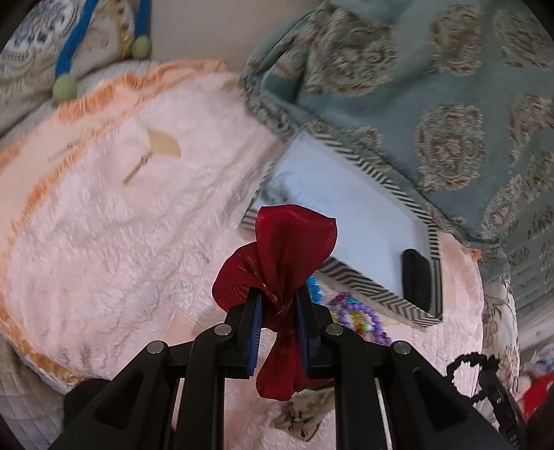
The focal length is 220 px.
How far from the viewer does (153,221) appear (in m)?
0.200

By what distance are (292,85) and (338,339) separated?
0.433 meters

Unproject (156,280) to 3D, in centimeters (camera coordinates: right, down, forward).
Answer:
(-10.4, 4.7, 16.8)

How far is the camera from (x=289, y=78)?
1.167 ft

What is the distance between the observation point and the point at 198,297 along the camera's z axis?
177 mm

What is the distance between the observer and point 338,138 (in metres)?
0.399

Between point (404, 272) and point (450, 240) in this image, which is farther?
point (450, 240)

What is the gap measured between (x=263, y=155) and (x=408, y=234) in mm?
300

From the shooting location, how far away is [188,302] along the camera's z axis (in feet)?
0.563

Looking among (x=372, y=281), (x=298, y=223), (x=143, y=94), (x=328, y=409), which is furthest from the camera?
(x=143, y=94)

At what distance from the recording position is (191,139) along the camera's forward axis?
0.281m

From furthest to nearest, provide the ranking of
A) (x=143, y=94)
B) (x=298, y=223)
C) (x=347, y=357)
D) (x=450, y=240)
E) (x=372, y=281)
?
(x=450, y=240) > (x=143, y=94) > (x=372, y=281) > (x=298, y=223) > (x=347, y=357)

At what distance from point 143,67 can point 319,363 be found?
67.8cm

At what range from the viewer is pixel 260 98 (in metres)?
0.369

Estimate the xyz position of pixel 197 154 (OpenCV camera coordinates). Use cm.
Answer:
(-10.7, -9.5, 27.3)

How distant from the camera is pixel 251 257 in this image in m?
0.118

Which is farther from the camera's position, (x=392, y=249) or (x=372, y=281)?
(x=392, y=249)

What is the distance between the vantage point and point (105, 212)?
178 mm

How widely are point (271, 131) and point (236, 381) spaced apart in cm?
36.3

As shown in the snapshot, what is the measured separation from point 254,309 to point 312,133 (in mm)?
339

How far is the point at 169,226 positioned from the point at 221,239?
56 millimetres

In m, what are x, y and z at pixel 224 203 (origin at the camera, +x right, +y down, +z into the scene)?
(-0.057, -0.024, 0.236)

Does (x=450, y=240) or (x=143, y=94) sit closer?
(x=143, y=94)
